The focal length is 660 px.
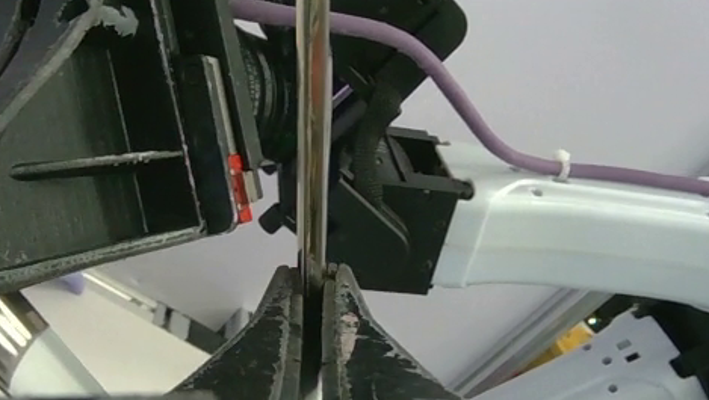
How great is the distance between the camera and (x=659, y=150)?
2.237 feet

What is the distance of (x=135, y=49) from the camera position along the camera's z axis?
17.5cm

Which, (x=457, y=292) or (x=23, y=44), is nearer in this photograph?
(x=23, y=44)

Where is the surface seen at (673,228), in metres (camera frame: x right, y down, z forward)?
(0.154, 0.014, 0.323)

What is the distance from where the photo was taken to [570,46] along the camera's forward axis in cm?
61.7

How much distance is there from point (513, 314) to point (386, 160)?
0.539m

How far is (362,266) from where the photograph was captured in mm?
291

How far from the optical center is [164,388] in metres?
0.556

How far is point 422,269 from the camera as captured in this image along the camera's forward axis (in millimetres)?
303

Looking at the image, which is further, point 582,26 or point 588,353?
point 582,26

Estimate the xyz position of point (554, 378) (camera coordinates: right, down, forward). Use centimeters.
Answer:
(12.3, 11.0, 41.0)

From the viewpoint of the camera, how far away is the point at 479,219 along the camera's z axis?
300mm

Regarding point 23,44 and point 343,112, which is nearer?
point 23,44

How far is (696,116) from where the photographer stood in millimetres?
670

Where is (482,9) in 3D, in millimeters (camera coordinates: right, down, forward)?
(114, -170, 588)

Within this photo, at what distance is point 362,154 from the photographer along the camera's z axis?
276 millimetres

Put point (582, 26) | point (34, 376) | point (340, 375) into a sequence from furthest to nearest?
point (582, 26), point (34, 376), point (340, 375)

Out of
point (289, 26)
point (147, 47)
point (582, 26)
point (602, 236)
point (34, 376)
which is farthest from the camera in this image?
point (582, 26)

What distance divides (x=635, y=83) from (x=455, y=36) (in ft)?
1.466

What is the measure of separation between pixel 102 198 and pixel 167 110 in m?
0.030

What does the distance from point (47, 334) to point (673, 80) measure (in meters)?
0.647

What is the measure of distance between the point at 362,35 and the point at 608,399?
0.871 feet

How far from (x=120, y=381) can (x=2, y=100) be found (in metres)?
0.444
